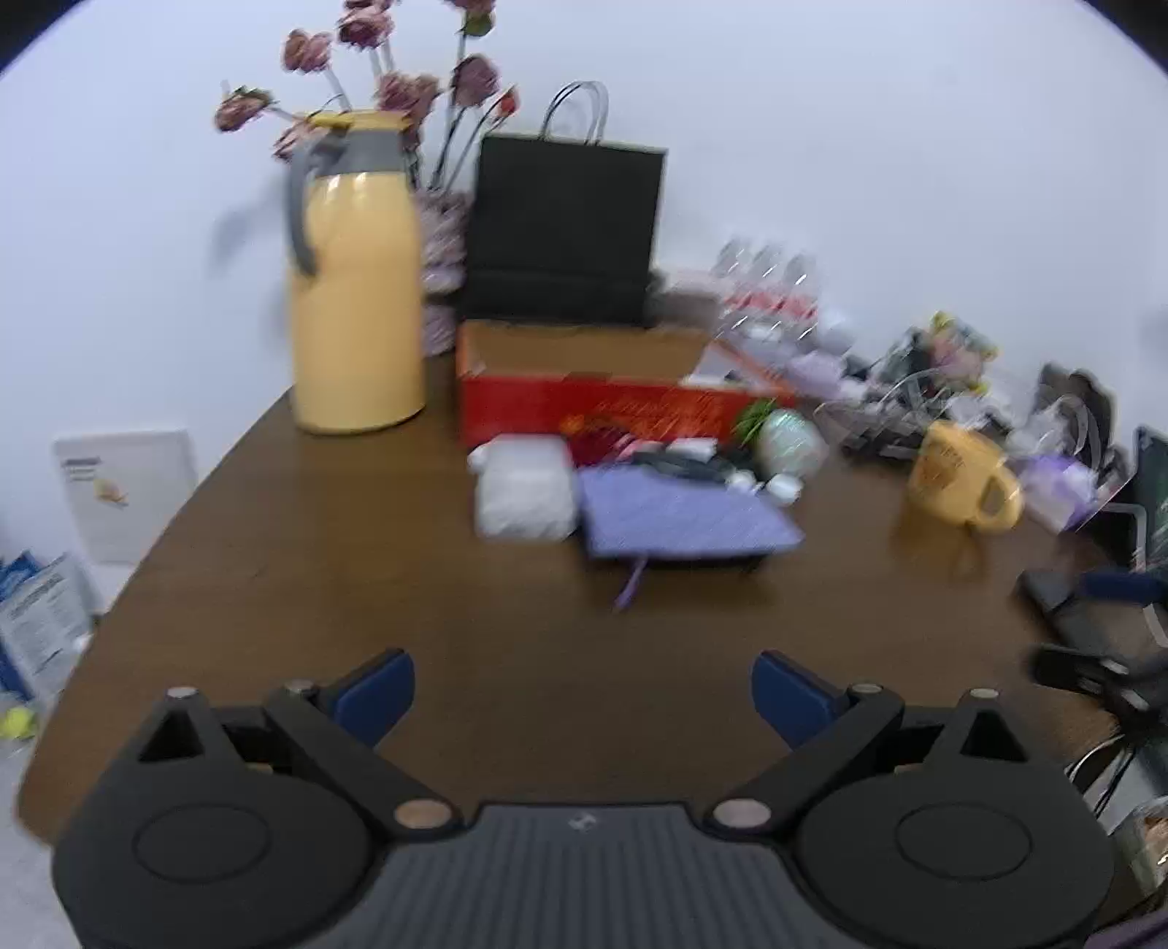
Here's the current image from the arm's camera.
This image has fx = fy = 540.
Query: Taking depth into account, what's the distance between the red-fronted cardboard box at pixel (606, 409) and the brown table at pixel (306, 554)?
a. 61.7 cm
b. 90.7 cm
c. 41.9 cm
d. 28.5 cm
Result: d. 28.5 cm
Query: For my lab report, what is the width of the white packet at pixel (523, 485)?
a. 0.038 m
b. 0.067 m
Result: b. 0.067 m
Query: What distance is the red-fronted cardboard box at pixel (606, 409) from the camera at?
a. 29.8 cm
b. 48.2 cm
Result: b. 48.2 cm
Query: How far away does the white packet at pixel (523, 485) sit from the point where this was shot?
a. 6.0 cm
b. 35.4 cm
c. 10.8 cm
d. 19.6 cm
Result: b. 35.4 cm
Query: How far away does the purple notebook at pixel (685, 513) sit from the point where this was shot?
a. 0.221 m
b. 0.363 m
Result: b. 0.363 m
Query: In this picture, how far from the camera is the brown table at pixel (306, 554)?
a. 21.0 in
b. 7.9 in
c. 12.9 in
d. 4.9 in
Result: c. 12.9 in
